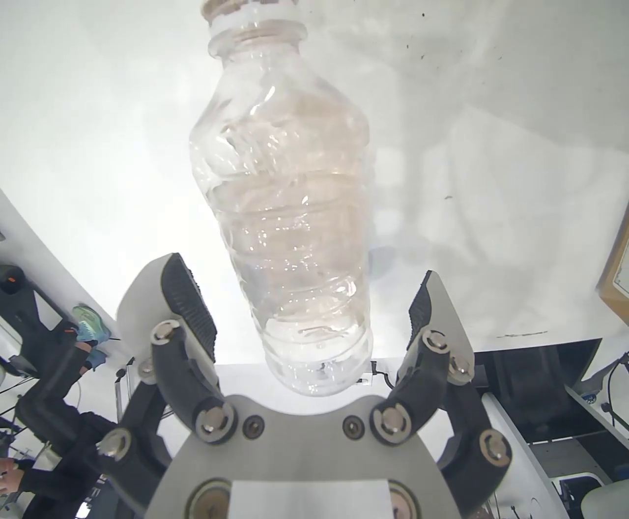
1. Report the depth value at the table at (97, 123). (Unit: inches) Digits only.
4.8
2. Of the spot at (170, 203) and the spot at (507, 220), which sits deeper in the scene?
spot at (170, 203)
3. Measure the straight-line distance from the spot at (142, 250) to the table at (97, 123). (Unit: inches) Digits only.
3.3
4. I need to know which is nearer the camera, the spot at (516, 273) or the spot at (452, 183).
spot at (452, 183)
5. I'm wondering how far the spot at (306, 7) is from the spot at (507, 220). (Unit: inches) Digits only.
5.5
